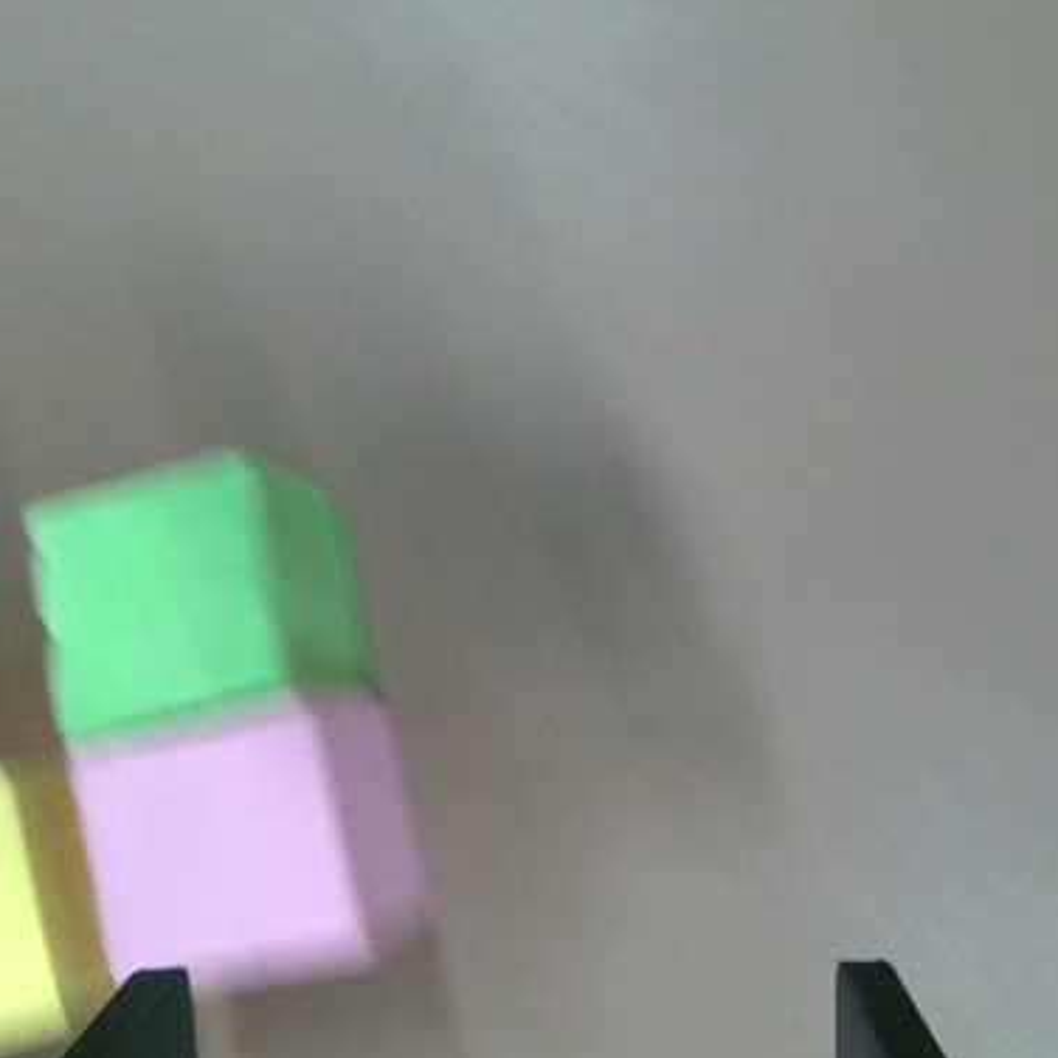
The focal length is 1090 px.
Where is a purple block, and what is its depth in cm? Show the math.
Pixel: (254, 848)
Edges: (95, 881), (412, 817)
Size in pixels = √((412 − 95)² + (881 − 817)²) = 323 px
True size ≈ 7.9 cm
Depth = focal length × true size ÷ size in pixels = 1090 × 7.9 ÷ 323 = 26.7 cm
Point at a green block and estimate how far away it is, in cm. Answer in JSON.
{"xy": [198, 581], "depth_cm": 25.1}
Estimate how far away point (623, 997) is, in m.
0.295
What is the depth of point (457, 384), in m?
0.321
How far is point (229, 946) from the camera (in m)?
0.246
